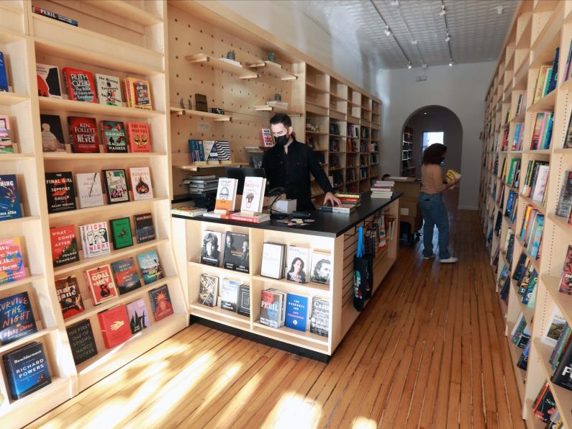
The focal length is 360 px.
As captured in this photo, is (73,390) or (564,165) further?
(73,390)

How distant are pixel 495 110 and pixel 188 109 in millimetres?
5216

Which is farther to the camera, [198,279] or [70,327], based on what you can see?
[198,279]

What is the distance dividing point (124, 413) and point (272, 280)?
1273 millimetres

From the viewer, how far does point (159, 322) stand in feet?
10.3

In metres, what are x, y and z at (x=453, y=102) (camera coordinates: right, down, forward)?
(4.50, -3.00, 9.52)

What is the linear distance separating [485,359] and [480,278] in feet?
6.42

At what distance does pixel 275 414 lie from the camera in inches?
87.2

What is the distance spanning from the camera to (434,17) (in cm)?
637

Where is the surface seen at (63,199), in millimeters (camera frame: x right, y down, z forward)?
(-1458, -96, 2429)

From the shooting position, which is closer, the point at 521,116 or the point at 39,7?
the point at 39,7

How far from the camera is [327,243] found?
2795 millimetres

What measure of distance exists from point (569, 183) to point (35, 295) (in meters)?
3.19

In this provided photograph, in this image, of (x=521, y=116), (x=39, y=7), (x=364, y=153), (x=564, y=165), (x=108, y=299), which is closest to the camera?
(x=564, y=165)

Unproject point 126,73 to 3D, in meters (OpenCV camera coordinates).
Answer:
(-1.27, -1.13, 2.93)

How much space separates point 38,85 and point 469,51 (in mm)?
8800

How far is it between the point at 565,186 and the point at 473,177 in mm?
8703

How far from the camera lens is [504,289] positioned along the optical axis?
3.58m

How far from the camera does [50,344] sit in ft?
7.88

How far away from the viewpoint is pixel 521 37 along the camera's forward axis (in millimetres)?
3542

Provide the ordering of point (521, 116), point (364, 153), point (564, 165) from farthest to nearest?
point (364, 153) > point (521, 116) > point (564, 165)

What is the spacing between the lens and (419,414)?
2.17 meters

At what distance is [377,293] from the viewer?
400cm
